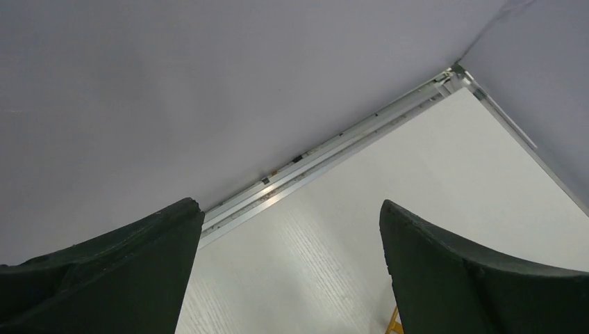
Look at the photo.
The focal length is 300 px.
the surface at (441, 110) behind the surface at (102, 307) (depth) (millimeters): 482
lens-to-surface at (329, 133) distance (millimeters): 519
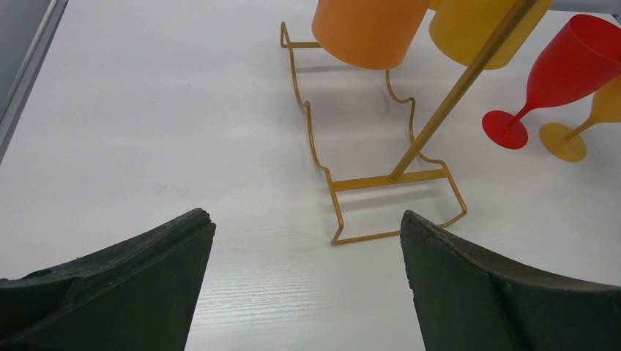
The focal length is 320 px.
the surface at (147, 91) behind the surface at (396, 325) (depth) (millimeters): 104
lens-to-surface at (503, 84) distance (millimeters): 546
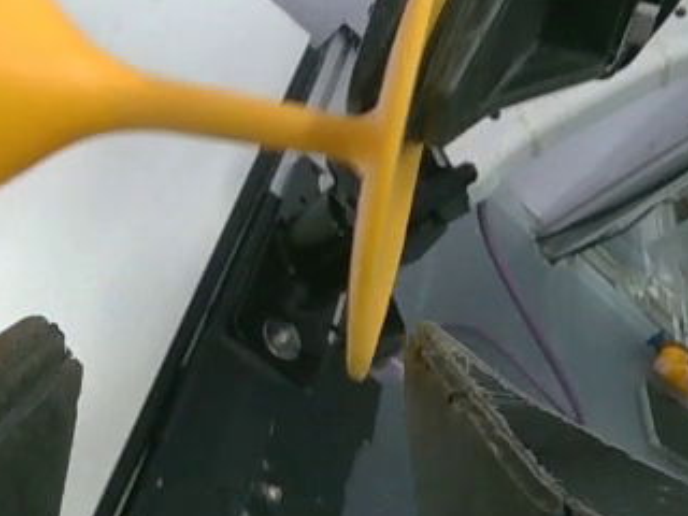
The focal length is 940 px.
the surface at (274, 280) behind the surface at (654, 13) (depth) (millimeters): 397
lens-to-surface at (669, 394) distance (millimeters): 954
